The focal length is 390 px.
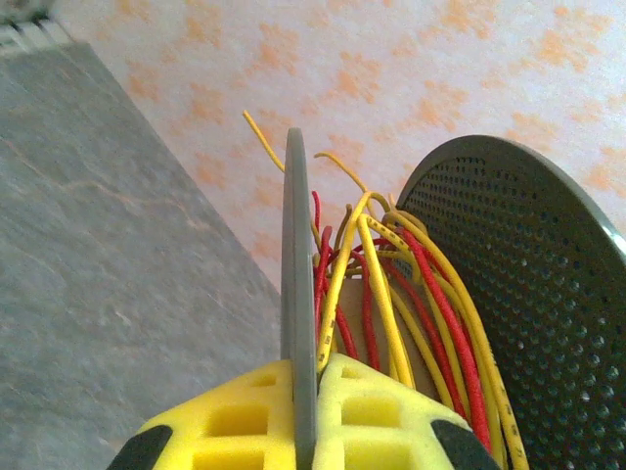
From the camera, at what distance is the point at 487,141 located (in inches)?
5.04

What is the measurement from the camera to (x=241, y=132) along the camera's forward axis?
50.0 centimetres

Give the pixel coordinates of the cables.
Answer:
[377,284]

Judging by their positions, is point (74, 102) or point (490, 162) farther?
point (74, 102)

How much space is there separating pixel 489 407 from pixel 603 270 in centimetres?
4.6

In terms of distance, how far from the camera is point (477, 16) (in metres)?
0.352

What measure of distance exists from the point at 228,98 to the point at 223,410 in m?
0.465

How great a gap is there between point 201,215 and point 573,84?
46.5 cm

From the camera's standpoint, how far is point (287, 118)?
1.541 feet

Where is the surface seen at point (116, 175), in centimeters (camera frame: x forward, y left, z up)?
(47.0, 23.5, 7.4)

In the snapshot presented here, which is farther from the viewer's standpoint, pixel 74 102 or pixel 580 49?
pixel 74 102

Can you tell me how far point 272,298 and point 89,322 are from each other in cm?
28.2

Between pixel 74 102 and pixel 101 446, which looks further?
pixel 74 102

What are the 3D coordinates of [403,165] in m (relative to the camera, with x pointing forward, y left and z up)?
(0.456, -0.113, 0.083)

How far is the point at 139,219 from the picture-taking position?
47.5 cm

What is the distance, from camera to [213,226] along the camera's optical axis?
570mm

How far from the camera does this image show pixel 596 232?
9.3cm

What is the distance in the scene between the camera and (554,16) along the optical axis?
1.098ft
